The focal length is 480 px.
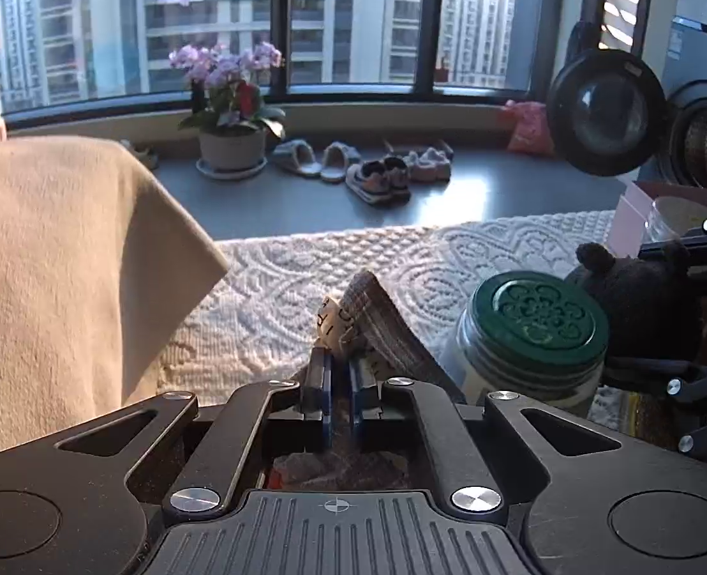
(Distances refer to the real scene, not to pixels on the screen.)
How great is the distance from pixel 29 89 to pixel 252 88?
1057mm

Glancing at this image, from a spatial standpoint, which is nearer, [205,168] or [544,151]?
[205,168]

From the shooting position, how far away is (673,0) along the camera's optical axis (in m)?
1.245

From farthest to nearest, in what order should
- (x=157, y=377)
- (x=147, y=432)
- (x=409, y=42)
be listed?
(x=409, y=42) > (x=157, y=377) > (x=147, y=432)

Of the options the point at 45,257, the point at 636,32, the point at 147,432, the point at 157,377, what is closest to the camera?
the point at 147,432

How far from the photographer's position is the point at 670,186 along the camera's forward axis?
0.375 m

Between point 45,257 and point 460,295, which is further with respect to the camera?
point 460,295

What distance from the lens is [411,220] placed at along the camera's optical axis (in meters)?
1.536

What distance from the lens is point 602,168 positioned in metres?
1.585

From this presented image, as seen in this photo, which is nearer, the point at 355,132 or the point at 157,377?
the point at 157,377

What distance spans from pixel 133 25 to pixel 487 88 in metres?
1.692

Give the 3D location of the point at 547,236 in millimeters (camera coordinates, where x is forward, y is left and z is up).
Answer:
(415, -180, 45)

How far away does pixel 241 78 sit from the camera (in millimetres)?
1565

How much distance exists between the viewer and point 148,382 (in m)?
0.238

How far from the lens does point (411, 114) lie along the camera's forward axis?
202.6 cm

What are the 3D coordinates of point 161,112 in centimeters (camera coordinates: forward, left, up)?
(170.5, 76.9, 68.6)

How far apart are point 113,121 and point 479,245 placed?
5.830 feet

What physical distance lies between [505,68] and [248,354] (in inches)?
92.41

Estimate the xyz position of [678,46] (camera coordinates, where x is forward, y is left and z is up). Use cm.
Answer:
(127.0, -120.1, 83.3)

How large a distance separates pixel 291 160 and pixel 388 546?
179.7 centimetres

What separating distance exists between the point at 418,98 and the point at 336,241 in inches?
73.81

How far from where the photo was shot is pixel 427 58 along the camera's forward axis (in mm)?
1978

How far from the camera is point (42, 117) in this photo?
5.275 feet
